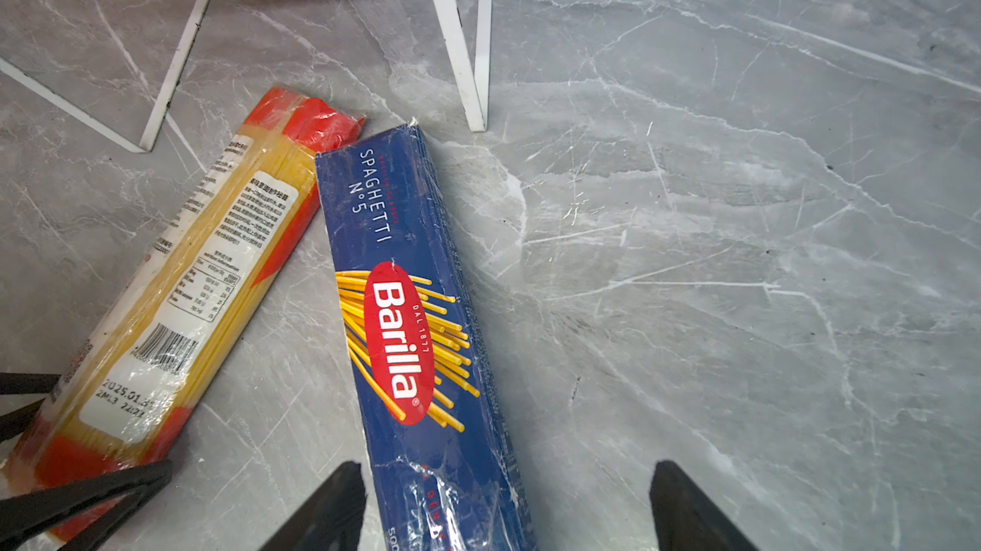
<question>In the wrist-mounted camera's picture, how far above or below the tool's aim does the Barilla box at (454,514) appear? Roughly is fine. Tell me briefly.</question>
<answer>Jog 7 centimetres down.</answer>
<question>After going 9 centimetres forward, am I still short of the Barilla box at (454,514)? (Y/N)</question>
<answer>N</answer>
<question>Is the Barilla box at (454,514) located on the left relative to the gripper in this image? (Y/N)</question>
<answer>Y</answer>
